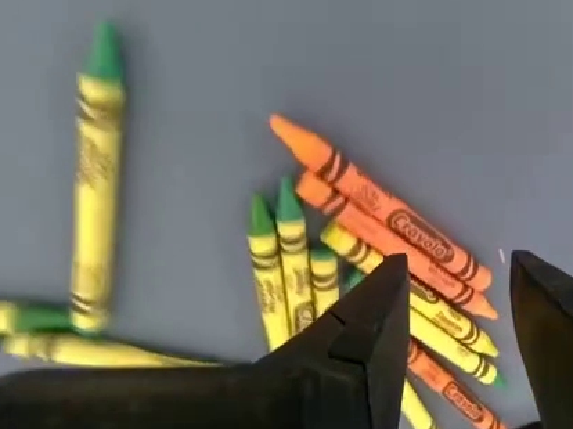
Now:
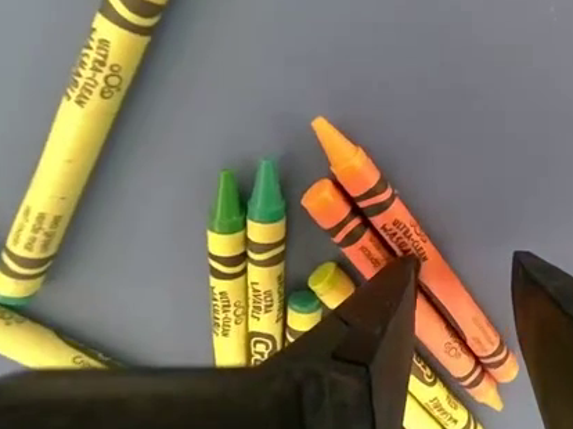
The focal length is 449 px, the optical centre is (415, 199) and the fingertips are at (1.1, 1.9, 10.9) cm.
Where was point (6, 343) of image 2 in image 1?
[102, 360]
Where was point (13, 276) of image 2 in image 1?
[88, 313]
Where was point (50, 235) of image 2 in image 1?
[99, 279]
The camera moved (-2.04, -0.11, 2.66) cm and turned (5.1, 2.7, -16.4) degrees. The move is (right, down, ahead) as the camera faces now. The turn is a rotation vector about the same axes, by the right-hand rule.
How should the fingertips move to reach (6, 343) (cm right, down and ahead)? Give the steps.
In image 1: (102, 360)
Lens distortion: small
Without the rotation = (102, 360) rotated by (-5.1, -2.7, 16.4) degrees = (19, 307)
Parallax in y = 307 - 343 = -36 px
Pixels from centre = 307 - 199 = 108 px
Depth = (focal length · move down - pixels from centre · move ahead) / parallax = (449 · (-0.11) - 108 · 2.66) / (-36) = (-49.39 - 287.28) / (-36) = -336.67 / (-36) = 9.4 cm
Right of the camera = (x - centre x) · depth / focal length = (6 - 415) · 9.4 / 449 = -8.6 cm
Down from the camera = (y - centre y) · depth / focal length = (343 - 199) · 9.4 / 449 = 3.0 cm
Offset = (right, down, depth) - fingertips = (-8.6, 3.0, 9.4) - (1.1, 1.9, 10.9) = (-9.7, 1.1, -1.5) cm
Would closing now pinch that exact spot? no
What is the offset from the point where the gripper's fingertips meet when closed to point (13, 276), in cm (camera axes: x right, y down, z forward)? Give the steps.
In image 1: (88, 313)
Lens distortion: small
Without the rotation = (88, 313) rotated by (-5.1, -2.7, 16.4) degrees = (22, 254)
Parallax in y = 254 - 276 = -22 px
Pixels from centre = 254 - 199 = 55 px
Depth = (focal length · move down - pixels from centre · move ahead) / parallax = (449 · (-0.11) - 55 · 2.66) / (-22) = (-49.39 - 146.3) / (-22) = -195.69 / (-22) = 8.9 cm
Right of the camera = (x - centre x) · depth / focal length = (13 - 415) · 8.9 / 449 = -8.0 cm
Down from the camera = (y - centre y) · depth / focal length = (276 - 199) · 8.9 / 449 = 1.5 cm
Offset = (right, down, depth) - fingertips = (-8.0, 1.5, 8.9) - (1.1, 1.9, 10.9) = (-9.1, -0.4, -2.0) cm
Would closing now pinch that exact spot? no
